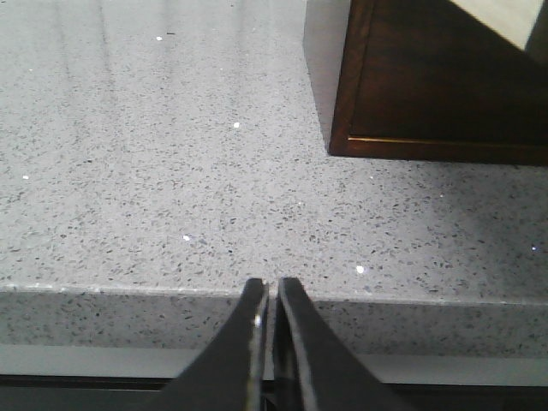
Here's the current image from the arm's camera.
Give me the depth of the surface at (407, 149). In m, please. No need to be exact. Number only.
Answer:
0.28
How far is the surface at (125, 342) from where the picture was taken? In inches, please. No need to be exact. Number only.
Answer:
8
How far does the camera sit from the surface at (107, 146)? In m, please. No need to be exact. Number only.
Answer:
0.28
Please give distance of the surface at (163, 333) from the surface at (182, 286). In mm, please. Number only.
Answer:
25
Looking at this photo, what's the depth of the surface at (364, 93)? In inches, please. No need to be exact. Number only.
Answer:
10
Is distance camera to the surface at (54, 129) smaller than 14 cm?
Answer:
no
